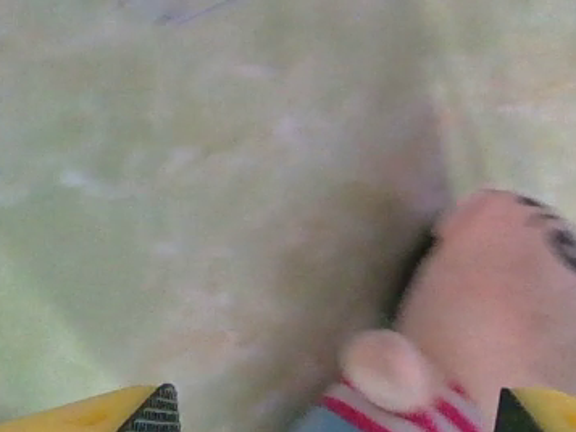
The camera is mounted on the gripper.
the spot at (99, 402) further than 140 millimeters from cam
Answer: No.
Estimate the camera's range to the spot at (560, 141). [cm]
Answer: The camera is 38.8 centimeters from the spot at (560, 141).
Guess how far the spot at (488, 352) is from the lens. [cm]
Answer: Looks like 21.3 centimeters.
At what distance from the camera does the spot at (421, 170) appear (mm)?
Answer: The depth is 290 millimeters.
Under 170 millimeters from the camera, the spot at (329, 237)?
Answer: No.
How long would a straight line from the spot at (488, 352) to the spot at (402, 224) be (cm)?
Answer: Around 8.4 centimeters, point to point.
